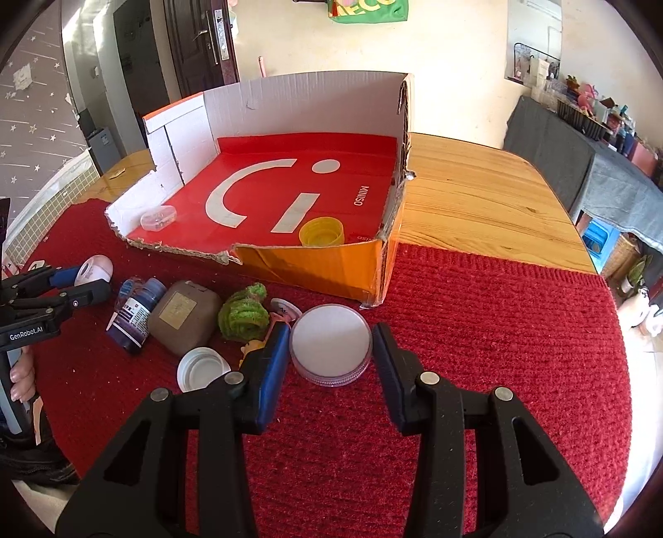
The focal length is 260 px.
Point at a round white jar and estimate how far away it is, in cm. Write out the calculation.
Location: (330, 344)
Opposite edges: (331, 303), (331, 387)
Apparent span = 387 − 303 = 84 px
True span ≈ 3.9 cm
Distance = focal length × true span ÷ apparent span = 260 × 3.9 ÷ 84 = 12.1 cm
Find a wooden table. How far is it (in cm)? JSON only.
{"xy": [476, 198], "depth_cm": 24.1}
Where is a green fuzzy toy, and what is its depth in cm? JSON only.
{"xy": [245, 313], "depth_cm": 14.1}
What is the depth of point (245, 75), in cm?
105.8
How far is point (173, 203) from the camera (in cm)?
26.1
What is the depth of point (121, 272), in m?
0.203
